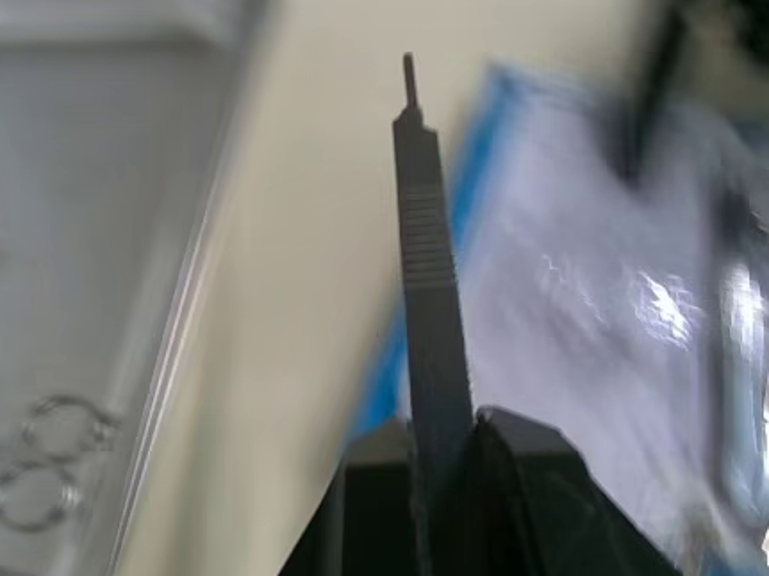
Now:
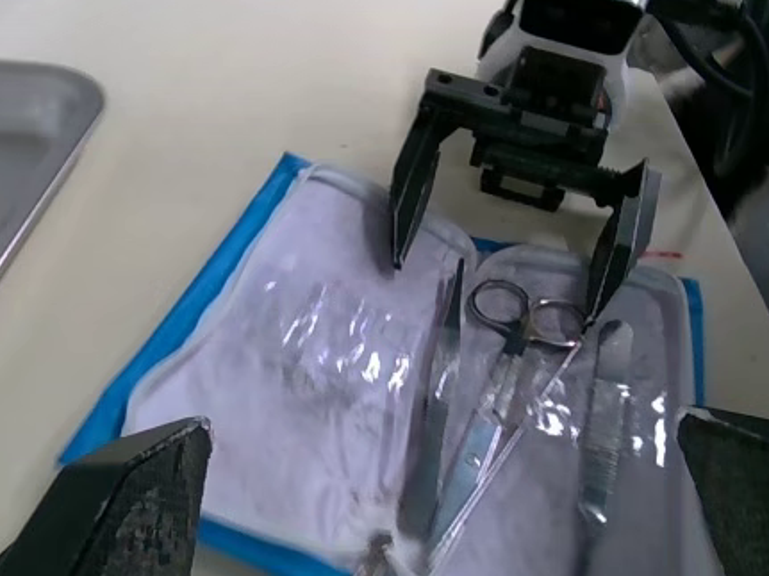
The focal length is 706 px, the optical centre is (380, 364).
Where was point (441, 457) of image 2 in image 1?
[746, 405]
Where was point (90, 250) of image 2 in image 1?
[291, 186]
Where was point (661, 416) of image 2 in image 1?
out of view
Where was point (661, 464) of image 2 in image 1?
out of view
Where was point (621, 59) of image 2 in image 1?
out of view
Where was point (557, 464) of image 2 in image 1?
out of view
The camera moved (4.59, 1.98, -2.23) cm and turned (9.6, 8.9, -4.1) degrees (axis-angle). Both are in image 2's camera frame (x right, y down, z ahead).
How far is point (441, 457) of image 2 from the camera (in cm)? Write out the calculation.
In image 1: (746, 405)
Lens distortion: small
Corrected for the turn = (746, 405) rotated by (-9.6, -8.9, 4.1) degrees = (616, 541)
Disparity in x = 616 − 441 = 175 px
Pixels from centre = 616 − 380 = 236 px
Depth = (focal length × move right − pixels from centre × move ahead) ÷ disparity = (706 × 4.59 − 236 × (-2.23)) ÷ 175 = (3240.54 − (-526.28)) ÷ 175 = 3766.82 ÷ 175 = 21.5 cm
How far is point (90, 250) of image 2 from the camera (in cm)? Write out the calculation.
In image 1: (291, 186)
Lens distortion: small
Corrected for the turn = (291, 186) rotated by (-9.6, -8.9, 4.1) degrees = (190, 295)
Disparity in x = 190 − 90 = 100 px
Pixels from centre = 190 − 380 = -190 px
Depth = (focal length × move right − pixels from centre × move ahead) ÷ disparity = (706 × 4.59 − (-190) × (-2.23)) ÷ 100 = (3240.54 − 423.7) ÷ 100 = 2816.84 ÷ 100 = 28.2 cm
